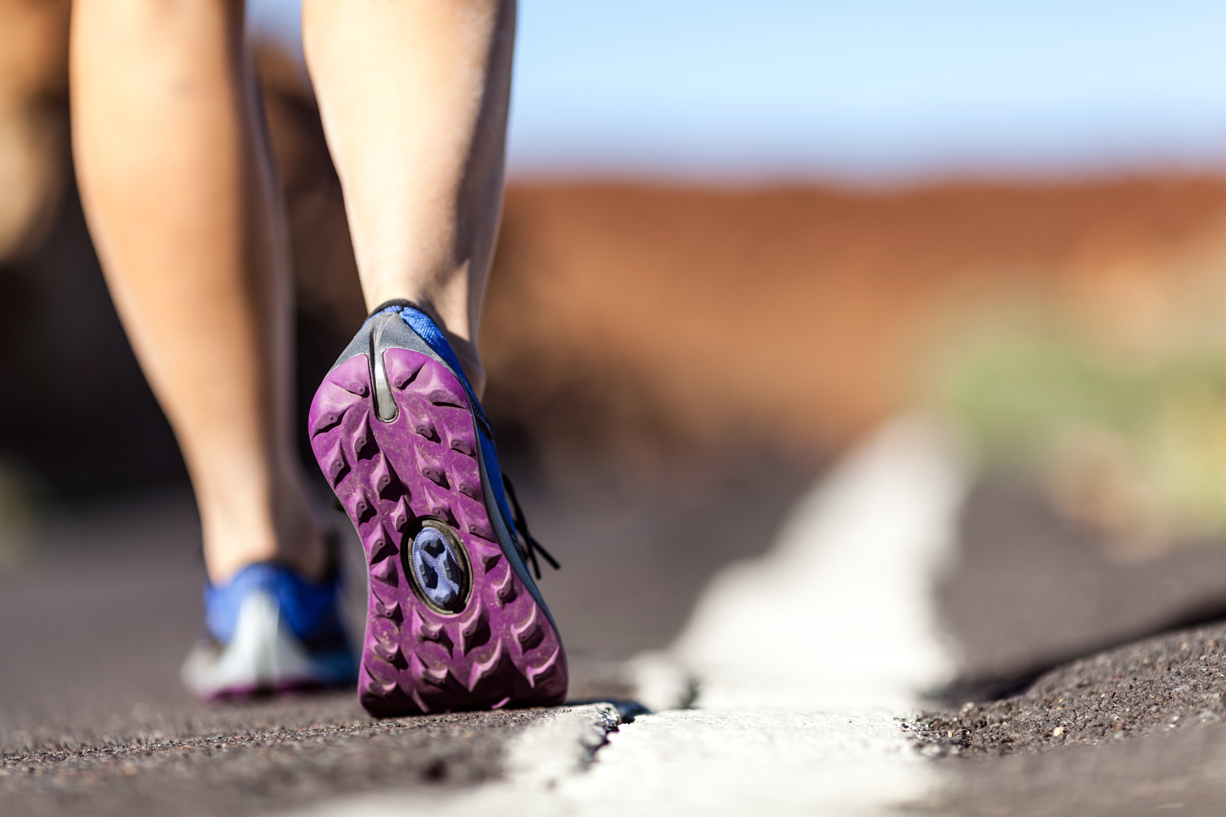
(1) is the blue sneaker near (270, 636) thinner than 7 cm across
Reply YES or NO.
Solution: NO
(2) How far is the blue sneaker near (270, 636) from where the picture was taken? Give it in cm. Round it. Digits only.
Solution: 110
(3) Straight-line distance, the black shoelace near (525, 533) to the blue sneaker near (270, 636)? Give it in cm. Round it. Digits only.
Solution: 26
